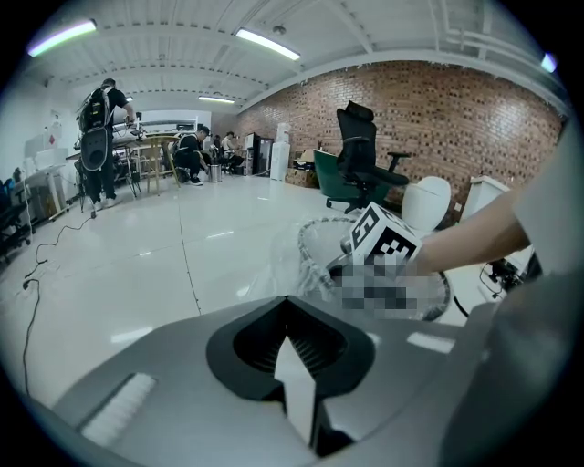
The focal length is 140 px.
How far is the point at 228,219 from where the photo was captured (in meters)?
0.868

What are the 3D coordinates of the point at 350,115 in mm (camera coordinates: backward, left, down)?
(-1032, -612, -1136)

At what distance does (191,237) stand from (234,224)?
26.2 cm

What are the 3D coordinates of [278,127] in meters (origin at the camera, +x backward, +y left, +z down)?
(-2.602, 0.198, -2.311)

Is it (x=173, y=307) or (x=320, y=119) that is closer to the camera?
(x=173, y=307)

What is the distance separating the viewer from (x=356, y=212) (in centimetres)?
135.6

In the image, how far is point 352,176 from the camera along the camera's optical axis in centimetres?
105.8

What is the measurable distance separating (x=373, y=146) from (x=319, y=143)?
1.507 metres

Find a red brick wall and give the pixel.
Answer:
(428, 119)

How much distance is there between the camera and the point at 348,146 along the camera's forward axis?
0.908 m

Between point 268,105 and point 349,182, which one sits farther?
point 268,105

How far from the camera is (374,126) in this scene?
1104 millimetres

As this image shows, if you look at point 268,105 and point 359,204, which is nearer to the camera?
point 359,204

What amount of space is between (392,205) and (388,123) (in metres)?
1.245

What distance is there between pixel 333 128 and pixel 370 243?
2.840 metres

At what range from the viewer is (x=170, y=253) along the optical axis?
49.4cm

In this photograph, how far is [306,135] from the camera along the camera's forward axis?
8.427 ft

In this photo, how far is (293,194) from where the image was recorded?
5.831 ft
